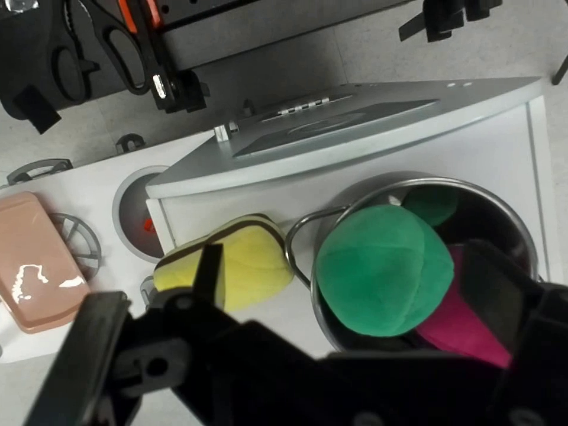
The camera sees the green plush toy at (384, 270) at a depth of 195 millimetres.
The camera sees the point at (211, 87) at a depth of 1025 millimetres.
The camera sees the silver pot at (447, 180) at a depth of 225 millimetres.
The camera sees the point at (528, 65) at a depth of 985 millimetres.
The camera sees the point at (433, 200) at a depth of 265 millimetres.
